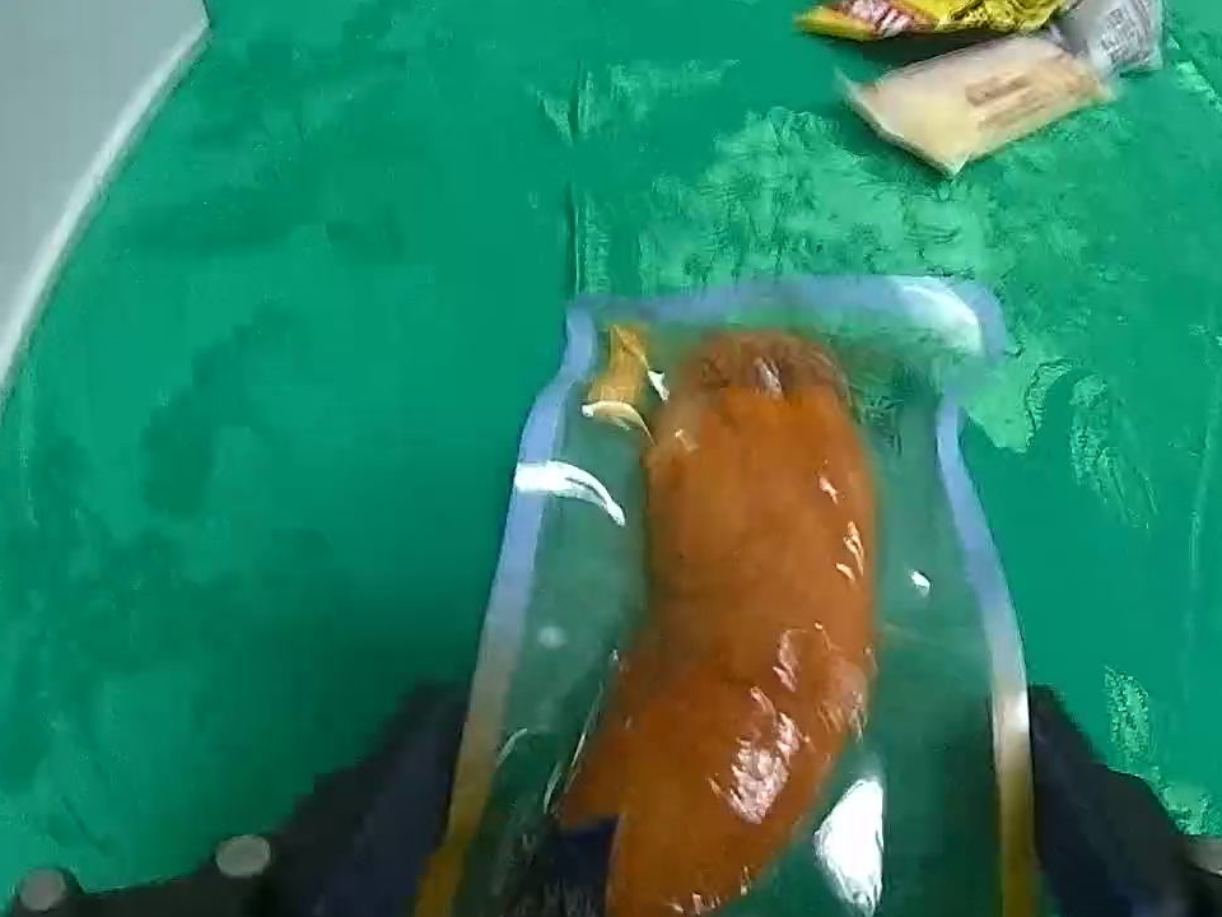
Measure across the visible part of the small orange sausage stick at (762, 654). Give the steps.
True size ≈ 3.5 cm
Edges: (641, 625), (870, 681)
Size in pixels = √((870 − 641)² + (681 − 625)²) = 236 px
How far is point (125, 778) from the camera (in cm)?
10.6
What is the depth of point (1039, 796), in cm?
9.5
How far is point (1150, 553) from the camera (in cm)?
14.2
